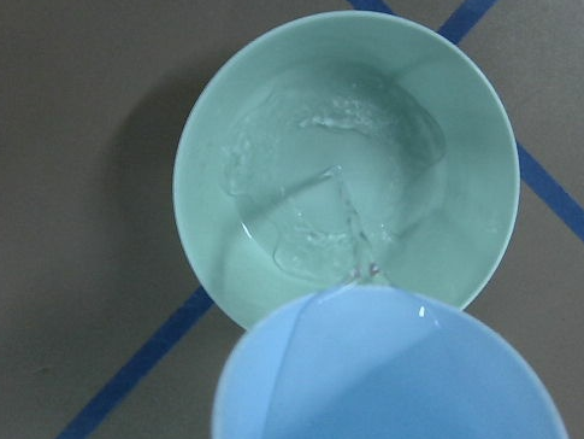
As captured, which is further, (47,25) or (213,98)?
(47,25)

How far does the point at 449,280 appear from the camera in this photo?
20.8 centimetres

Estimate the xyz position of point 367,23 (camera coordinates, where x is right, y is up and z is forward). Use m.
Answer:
(0.025, 0.065, 0.182)

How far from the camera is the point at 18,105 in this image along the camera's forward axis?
0.221 meters

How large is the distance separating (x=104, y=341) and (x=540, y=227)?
0.641ft

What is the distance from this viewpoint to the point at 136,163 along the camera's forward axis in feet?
0.747

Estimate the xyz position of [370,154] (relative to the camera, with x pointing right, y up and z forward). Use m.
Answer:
(0.032, 0.027, 0.227)

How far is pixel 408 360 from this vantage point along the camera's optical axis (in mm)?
154

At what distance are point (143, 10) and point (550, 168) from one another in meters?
0.181

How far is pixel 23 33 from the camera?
0.216m

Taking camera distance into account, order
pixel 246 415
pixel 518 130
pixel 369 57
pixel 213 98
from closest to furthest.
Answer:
pixel 246 415 < pixel 213 98 < pixel 369 57 < pixel 518 130

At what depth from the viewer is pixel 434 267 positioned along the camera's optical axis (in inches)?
8.49

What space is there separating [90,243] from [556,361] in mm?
214

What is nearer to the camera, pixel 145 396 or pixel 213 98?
pixel 213 98

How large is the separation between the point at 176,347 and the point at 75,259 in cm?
5.6

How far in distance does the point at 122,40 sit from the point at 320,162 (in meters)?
0.091

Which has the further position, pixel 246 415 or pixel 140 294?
pixel 140 294

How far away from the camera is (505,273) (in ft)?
0.802

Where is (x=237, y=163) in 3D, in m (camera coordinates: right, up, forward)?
(-0.022, 0.022, 0.223)

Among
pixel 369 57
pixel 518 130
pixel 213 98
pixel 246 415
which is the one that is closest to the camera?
pixel 246 415

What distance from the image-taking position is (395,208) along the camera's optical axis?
9.08 inches

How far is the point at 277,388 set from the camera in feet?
0.496

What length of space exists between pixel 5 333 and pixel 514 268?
0.724 feet
